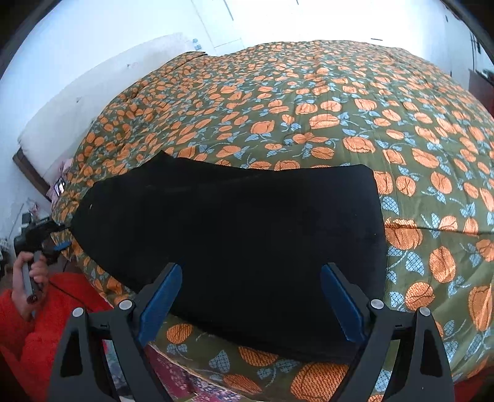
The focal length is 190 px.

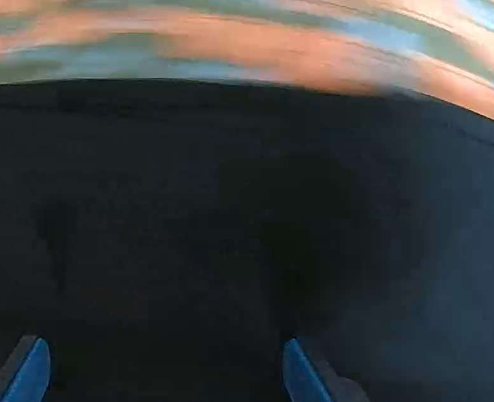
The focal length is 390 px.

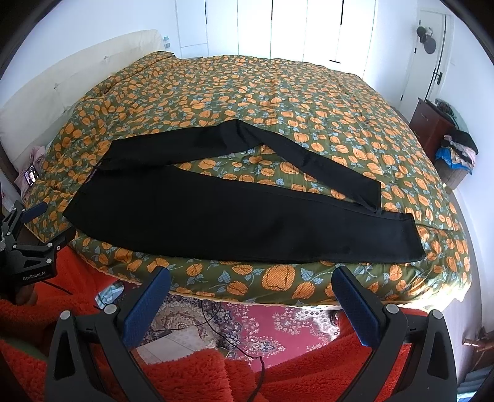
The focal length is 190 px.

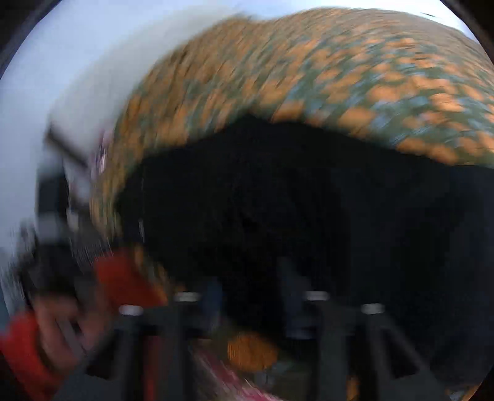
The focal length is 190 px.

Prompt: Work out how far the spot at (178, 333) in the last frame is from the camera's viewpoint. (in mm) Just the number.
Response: 57

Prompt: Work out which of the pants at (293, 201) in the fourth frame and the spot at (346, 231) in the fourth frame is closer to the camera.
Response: spot at (346, 231) in the fourth frame

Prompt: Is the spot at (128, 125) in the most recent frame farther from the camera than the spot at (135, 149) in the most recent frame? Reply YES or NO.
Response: YES

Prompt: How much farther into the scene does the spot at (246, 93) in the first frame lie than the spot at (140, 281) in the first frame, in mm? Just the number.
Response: 273

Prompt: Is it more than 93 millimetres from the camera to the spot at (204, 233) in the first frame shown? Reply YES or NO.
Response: YES

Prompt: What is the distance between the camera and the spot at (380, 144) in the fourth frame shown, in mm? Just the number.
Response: 128

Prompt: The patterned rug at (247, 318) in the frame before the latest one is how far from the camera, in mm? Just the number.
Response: 662

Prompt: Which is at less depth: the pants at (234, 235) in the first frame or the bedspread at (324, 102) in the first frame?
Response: pants

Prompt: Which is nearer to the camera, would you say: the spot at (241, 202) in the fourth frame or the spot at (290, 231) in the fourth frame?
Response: spot at (290, 231) in the fourth frame

